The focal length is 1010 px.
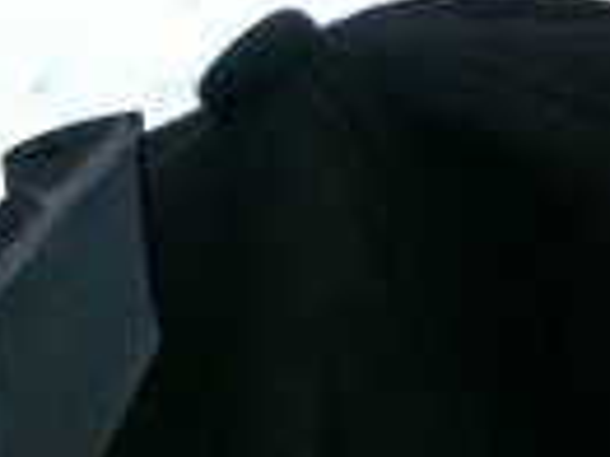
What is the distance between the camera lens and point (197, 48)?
325 millimetres

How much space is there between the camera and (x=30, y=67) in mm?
315

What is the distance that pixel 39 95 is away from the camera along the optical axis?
0.30 metres

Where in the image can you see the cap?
[514, 272]

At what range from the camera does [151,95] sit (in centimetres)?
30.7
